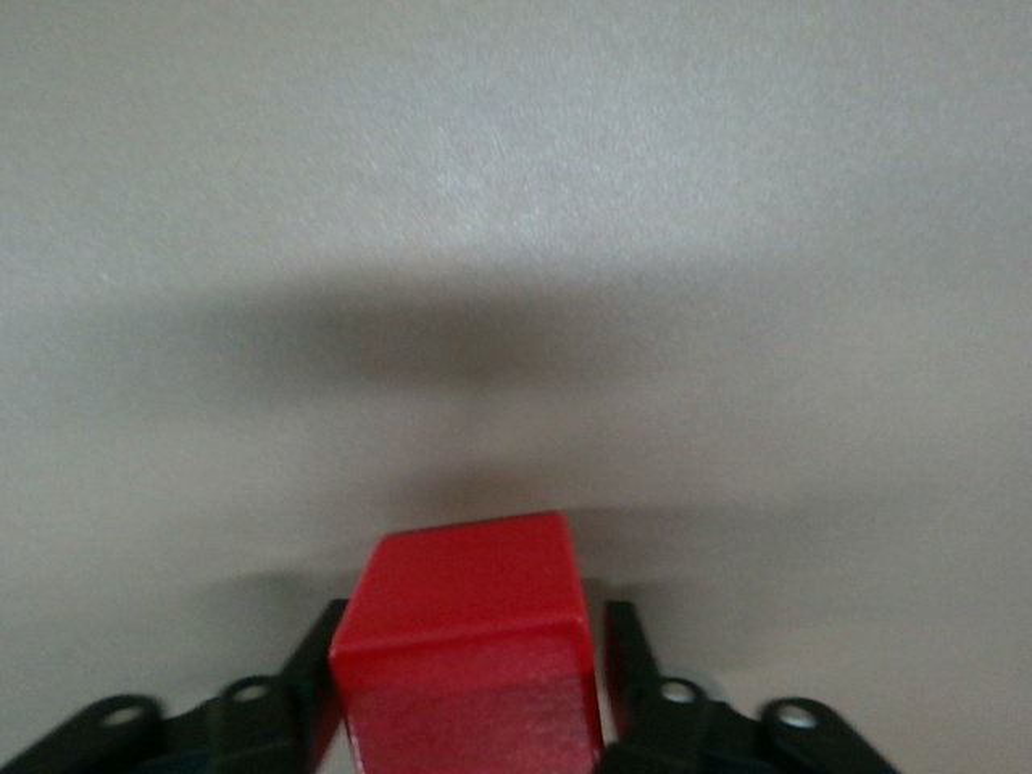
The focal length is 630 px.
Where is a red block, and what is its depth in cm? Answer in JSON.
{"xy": [463, 665], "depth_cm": 11.7}
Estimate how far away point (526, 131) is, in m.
0.141
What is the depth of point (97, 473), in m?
0.156
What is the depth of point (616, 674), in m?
0.135
